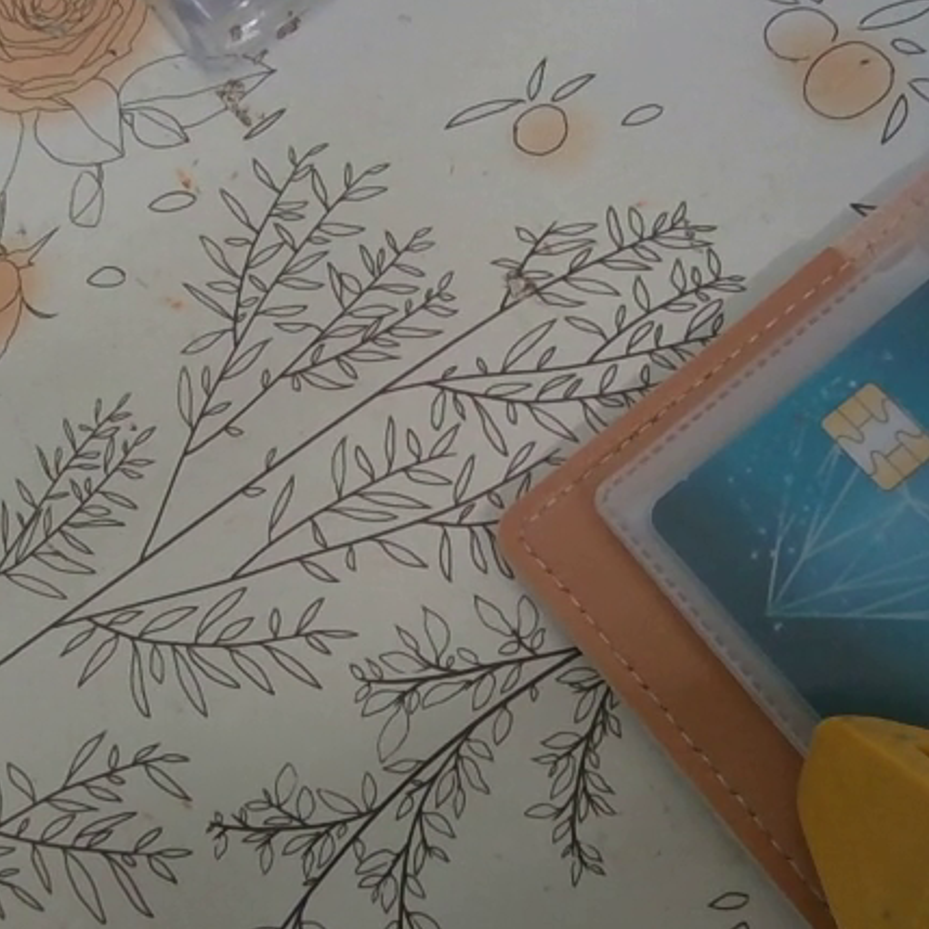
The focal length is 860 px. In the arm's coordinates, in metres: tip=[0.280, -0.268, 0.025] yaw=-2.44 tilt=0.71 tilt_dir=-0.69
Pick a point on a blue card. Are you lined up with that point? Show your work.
Blue card: pixel (882, 529)
Going straight down, the gripper lands at: (408, 750)
Offset right in the picture: about 0.057 m
Offset up in the picture: about 0.025 m
Picture right, in the arm's axes = (cos(yaw), sin(yaw)) = (cos(-2.44), sin(-2.44)) = (-0.764, -0.645)
Picture up, in the arm's axes = (-sin(yaw), cos(yaw)) = (0.645, -0.764)
Move = offset right * picture right + offset up * picture up = 0.057 * (-0.764, -0.645) + 0.025 * (0.645, -0.764) = (-0.027, -0.056) m
New position = tip + move = (0.280, -0.268) + (-0.027, -0.056) = (0.253, -0.324) m
Length of the move = sqrt((-0.027)^2 + (-0.056)^2) = 0.062 m
Lined up (within 0.02 m)? 0.062 >= 0.02, so no
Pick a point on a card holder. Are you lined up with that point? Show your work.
Card holder: pixel (694, 687)
Going straight down, the gripper lands at: (408, 750)
Offset right in the picture: about 0.036 m
Offset up in the picture: about 0.008 m
Picture right, in the arm's axes = (cos(yaw), sin(yaw)) = (cos(-2.44), sin(-2.44)) = (-0.764, -0.645)
Picture up, in the arm's axes = (-sin(yaw), cos(yaw)) = (0.645, -0.764)
Move = offset right * picture right + offset up * picture up = 0.036 * (-0.764, -0.645) + 0.008 * (0.645, -0.764) = (-0.022, -0.029) m
New position = tip + move = (0.280, -0.268) + (-0.022, -0.029) = (0.258, -0.297) m
Length of the move = sqrt((-0.022)^2 + (-0.029)^2) = 0.036 m
Lined up (within 0.02 m)? 0.036 >= 0.02, so no
